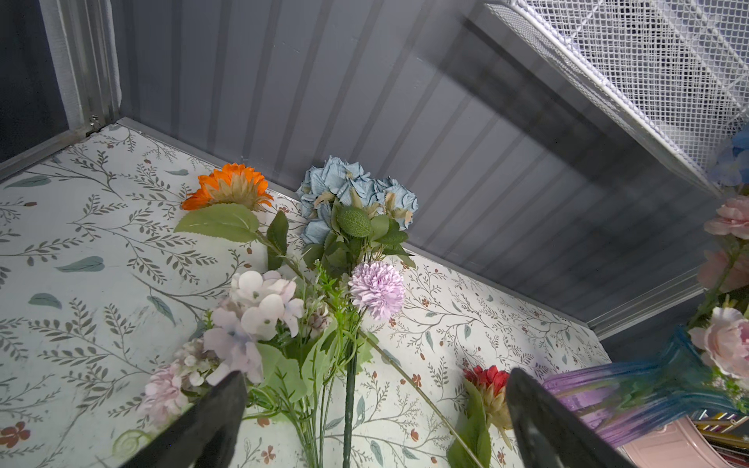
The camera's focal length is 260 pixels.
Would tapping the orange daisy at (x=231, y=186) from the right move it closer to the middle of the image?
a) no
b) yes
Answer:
a
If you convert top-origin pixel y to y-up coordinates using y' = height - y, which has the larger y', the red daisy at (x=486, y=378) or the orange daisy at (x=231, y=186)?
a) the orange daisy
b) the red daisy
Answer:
a
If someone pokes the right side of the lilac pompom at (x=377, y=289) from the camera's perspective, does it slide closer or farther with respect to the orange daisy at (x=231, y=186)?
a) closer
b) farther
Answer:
a
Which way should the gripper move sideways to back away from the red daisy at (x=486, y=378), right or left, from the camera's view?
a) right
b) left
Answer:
b
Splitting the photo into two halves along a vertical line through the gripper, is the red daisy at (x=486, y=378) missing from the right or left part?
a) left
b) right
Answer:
a
